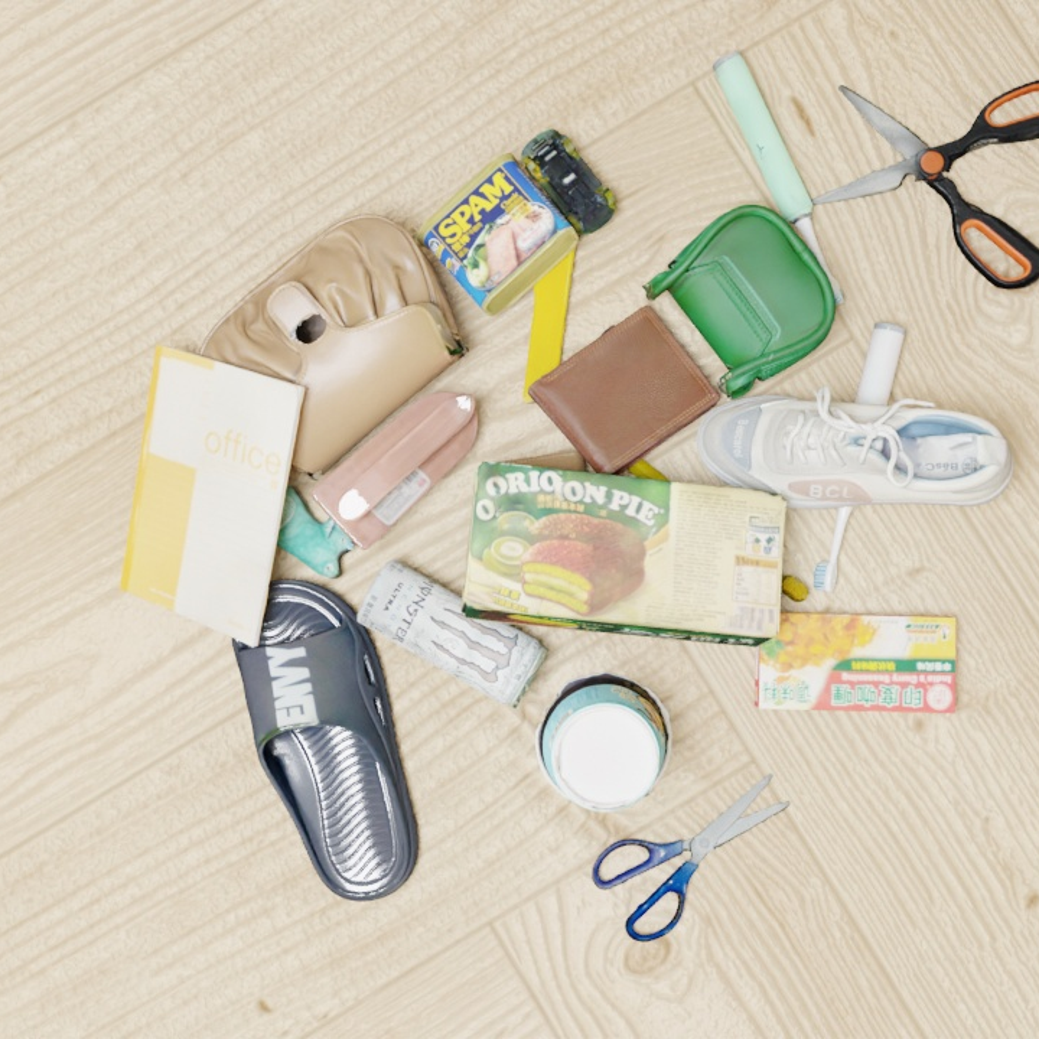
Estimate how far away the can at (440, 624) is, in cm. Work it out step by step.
Edge pixels: (370, 587), (532, 679)
True size across the view: about 14.7 cm
Apparent size = sqrt((532 - 370)^2 + (679 - 587)^2) = 186 px
Focal length: about 1320 px
Depth = focal length * true size / apparent size = 1320 * 14.7 / 186 = 104.3 cm
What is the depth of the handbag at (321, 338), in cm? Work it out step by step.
Edge pixels: (222, 363), (394, 221)
True size across the view: about 17.5 cm
Apparent size = sqrt((394 - 222)^2 + (363 - 221)^2) = 223 px
Depth = focal length * true size / apparent size = 1320 * 17.5 / 223 = 103.6 cm
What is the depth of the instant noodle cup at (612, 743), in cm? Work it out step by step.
Edge pixels: (604, 674), (604, 811)
True size across the view: about 10.5 cm
Apparent size = 811 - 674 = 137 px
Depth = focal length * true size / apparent size = 1320 * 10.5 / 137 = 101.2 cm
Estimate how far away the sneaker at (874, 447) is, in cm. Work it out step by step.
Edge pixels: (699, 447), (1008, 447)
True size across the view: about 23.6 cm
Apparent size = 1008 - 699 = 309 px
Depth = focal length * true size / apparent size = 1320 * 23.6 / 309 = 100.8 cm
